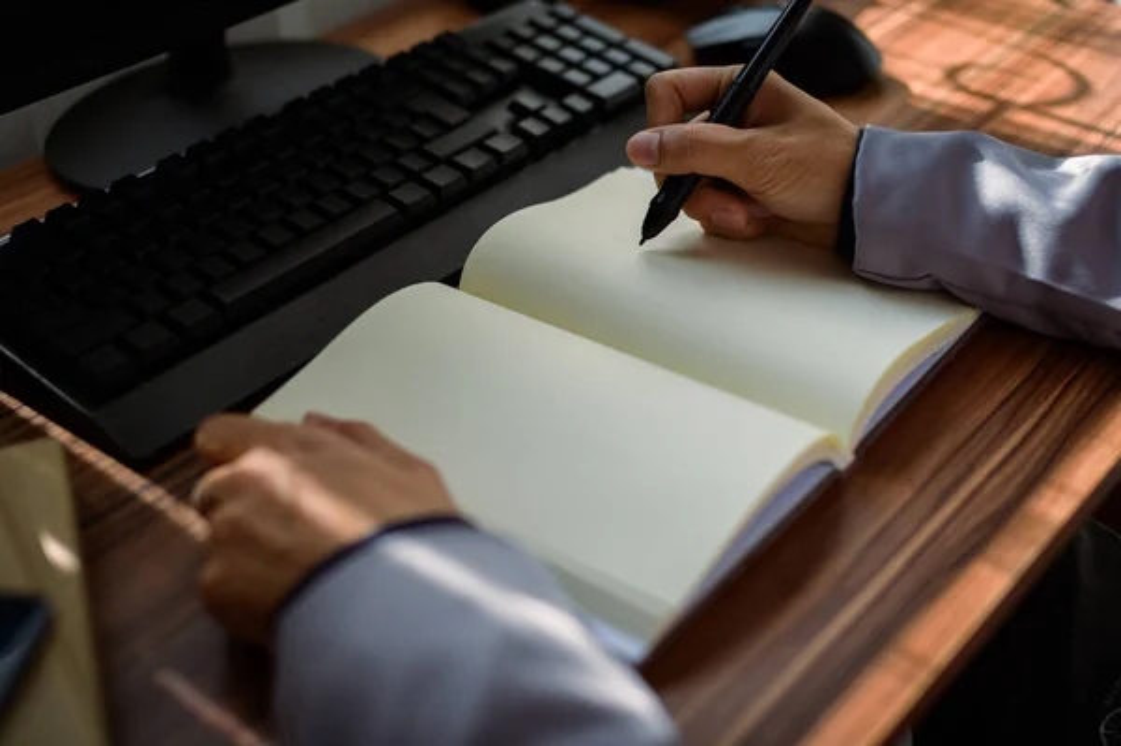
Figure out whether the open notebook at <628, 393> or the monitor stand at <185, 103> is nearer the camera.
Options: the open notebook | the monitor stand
the open notebook
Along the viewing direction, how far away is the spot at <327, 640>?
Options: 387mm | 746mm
746mm
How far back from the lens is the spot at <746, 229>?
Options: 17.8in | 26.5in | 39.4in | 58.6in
39.4in
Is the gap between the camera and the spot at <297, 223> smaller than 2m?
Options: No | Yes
Yes
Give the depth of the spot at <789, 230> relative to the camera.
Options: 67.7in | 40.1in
40.1in
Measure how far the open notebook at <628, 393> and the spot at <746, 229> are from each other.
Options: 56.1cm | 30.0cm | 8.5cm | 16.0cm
16.0cm
